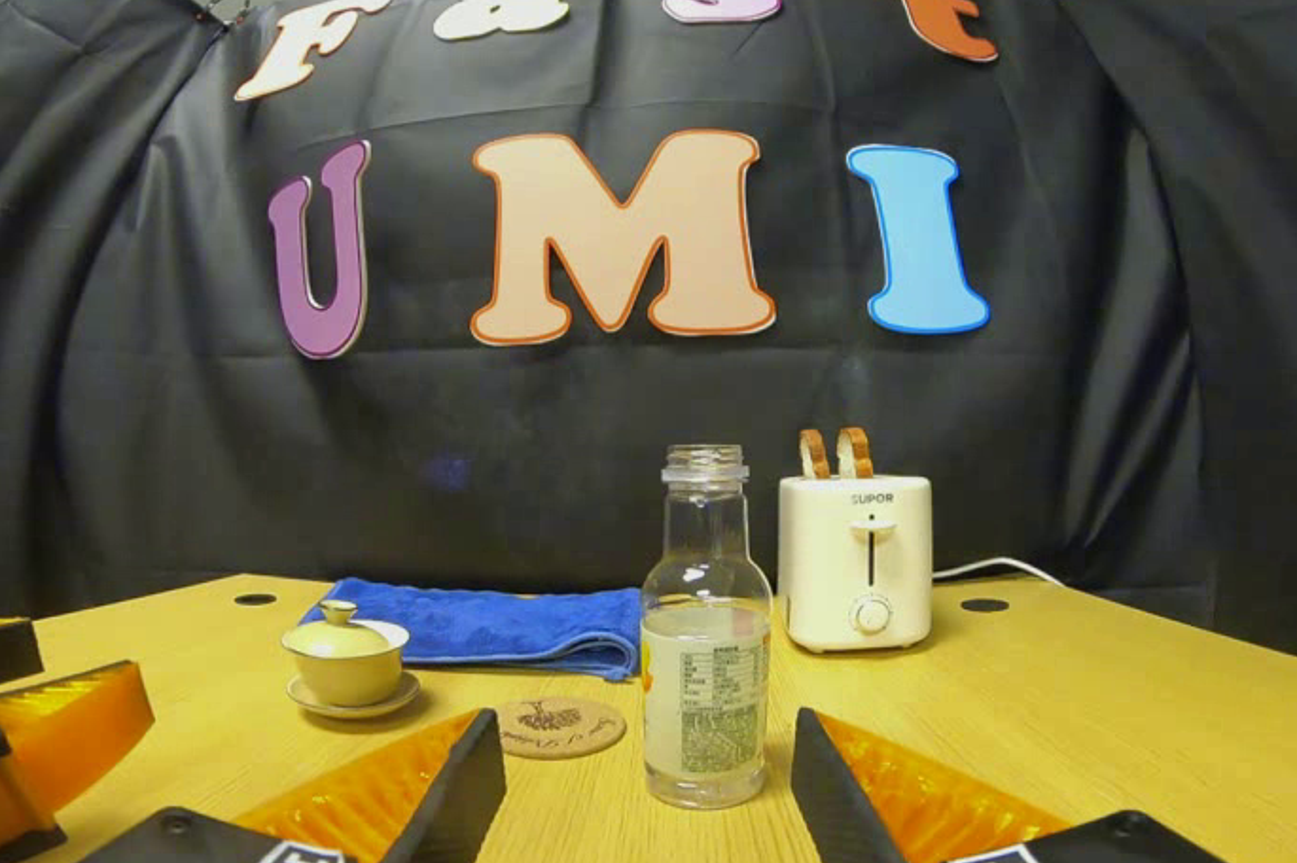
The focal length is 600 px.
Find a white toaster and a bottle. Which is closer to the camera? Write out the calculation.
White toaster: pixel (854, 561), depth ≈ 49.4 cm
Bottle: pixel (705, 631), depth ≈ 26.1 cm
Comparison: 26.1 < 49.4
Answer: bottle
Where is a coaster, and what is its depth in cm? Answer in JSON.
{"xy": [563, 729], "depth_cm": 36.2}
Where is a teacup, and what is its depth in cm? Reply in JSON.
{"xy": [343, 659], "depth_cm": 32.5}
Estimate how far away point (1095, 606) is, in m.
0.55
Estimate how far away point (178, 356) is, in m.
0.73
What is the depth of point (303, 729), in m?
0.32
